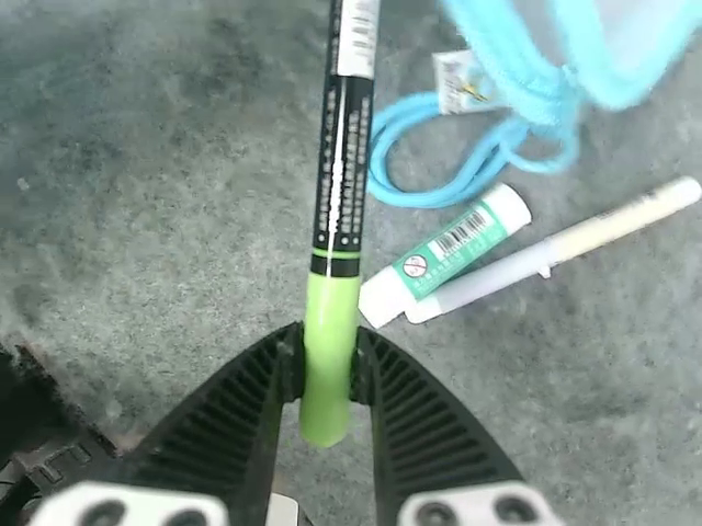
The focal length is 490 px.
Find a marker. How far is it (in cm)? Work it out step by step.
Pixel: (344, 148)
Edge pixels: (315, 220), (361, 224)
Span in the image = √((361 - 315)² + (224 - 220)²) = 46 px
Actual span ≈ 1.1 cm
Depth = focal length · actual span / span in the image = 490 · 1.1 / 46 = 11.7 cm
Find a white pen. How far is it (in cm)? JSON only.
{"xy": [678, 194], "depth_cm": 22.1}
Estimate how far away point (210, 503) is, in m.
0.072
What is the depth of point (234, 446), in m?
0.090
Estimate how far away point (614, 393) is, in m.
0.245
